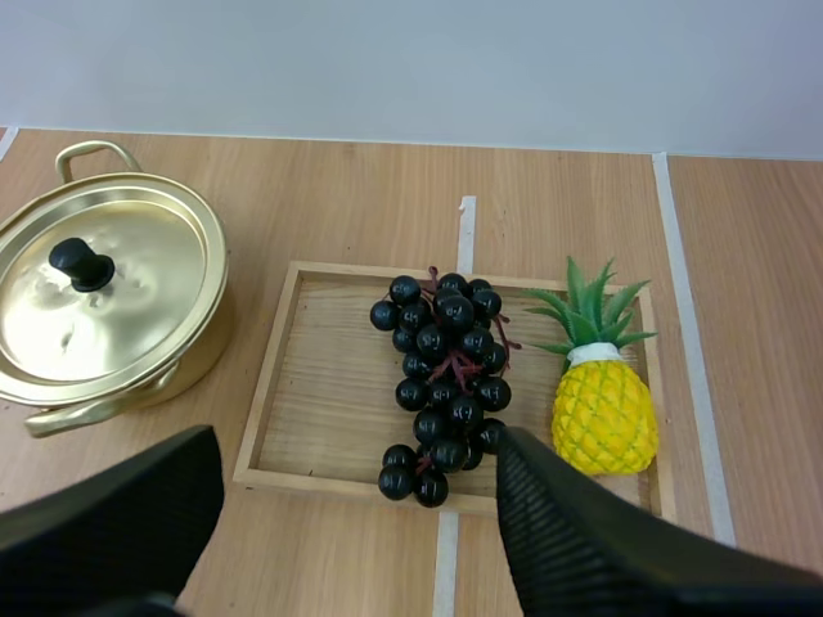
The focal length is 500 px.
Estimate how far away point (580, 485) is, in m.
0.086
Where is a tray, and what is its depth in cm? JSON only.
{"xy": [327, 417], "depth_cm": 33.6}
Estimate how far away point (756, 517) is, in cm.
30.3
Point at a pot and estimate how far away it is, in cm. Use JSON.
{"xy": [116, 307], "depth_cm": 30.5}
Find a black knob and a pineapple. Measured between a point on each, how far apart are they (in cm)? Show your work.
Black knob: pixel (90, 270), depth ≈ 30.1 cm
Pineapple: pixel (605, 424), depth ≈ 26.8 cm
Gap in the image plane ≈ 31.1 cm
Depth gap = 30.1 - 26.8 = 3.3 cm
Distance = sqrt(gap in the image plane^2 + depth gap^2) = sqrt(31.1^2 + 3.3^2) = 31.3 cm
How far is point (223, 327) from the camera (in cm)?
35.3
